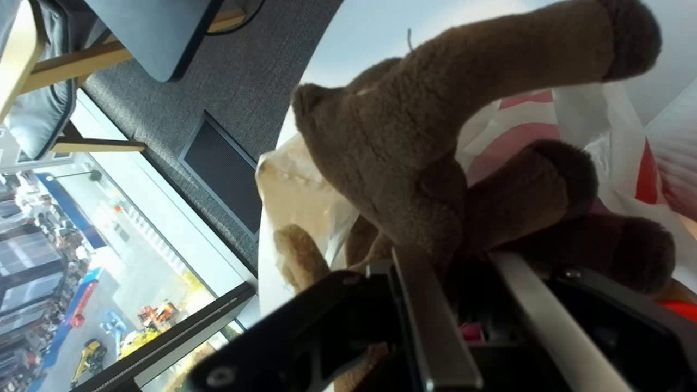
Compute the depth of the spot at pixel <535, 305> in camera coordinates.
[1] 5.0 centimetres [2] 3.6 centimetres [3] 7.0 centimetres [4] 9.9 centimetres
[4]
how much behind the spot at pixel <508, 30> is the spot at pixel <653, 102>
[1] 11.9 centimetres [2] 5.0 centimetres [3] 18.3 centimetres [4] 7.7 centimetres
[3]
dist the spot at pixel <508, 30> to the spot at pixel <386, 253>?
[1] 12.5 centimetres [2] 8.0 centimetres [3] 5.1 centimetres [4] 3.2 centimetres
[2]
